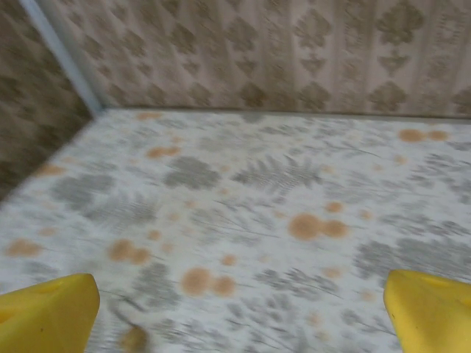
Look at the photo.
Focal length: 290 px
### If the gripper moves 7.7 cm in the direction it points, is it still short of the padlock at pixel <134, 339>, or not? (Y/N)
Y

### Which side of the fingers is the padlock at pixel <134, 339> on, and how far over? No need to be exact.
Left: 12 cm

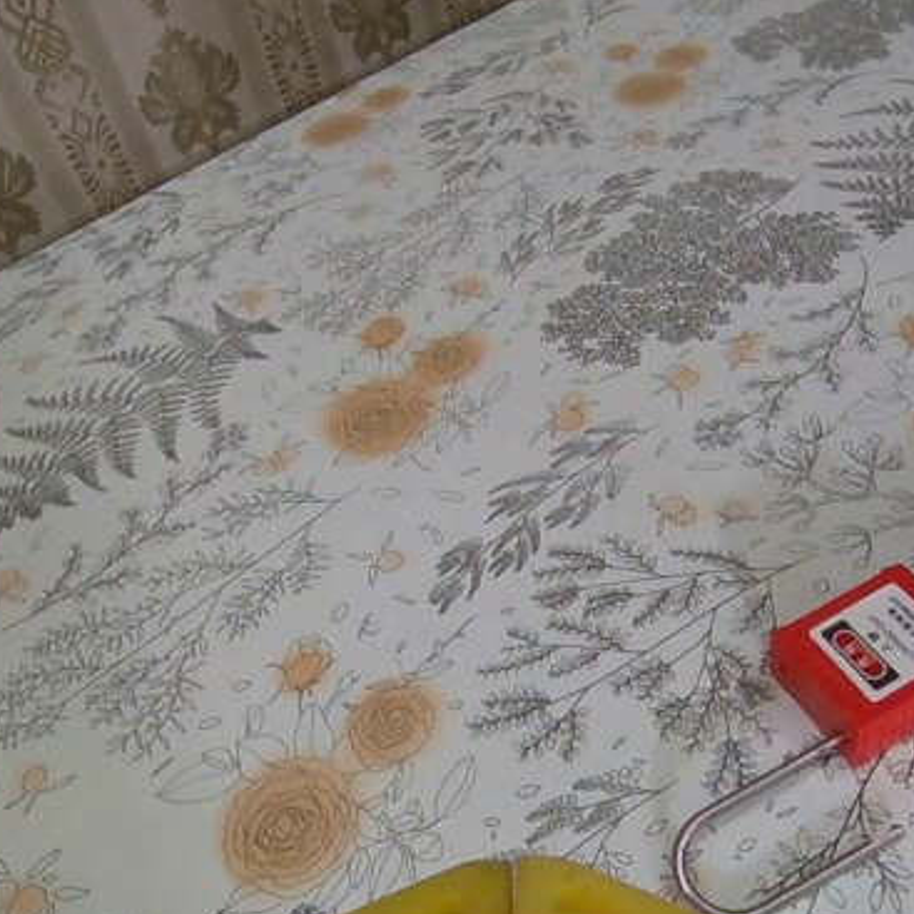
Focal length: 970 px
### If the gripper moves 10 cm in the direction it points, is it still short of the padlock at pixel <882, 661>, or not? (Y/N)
Y

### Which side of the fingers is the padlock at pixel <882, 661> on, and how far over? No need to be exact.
Right: 10 cm

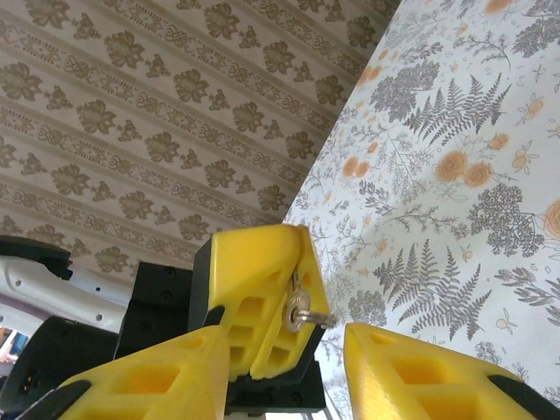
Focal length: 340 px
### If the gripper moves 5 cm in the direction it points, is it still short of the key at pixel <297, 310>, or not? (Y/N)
N

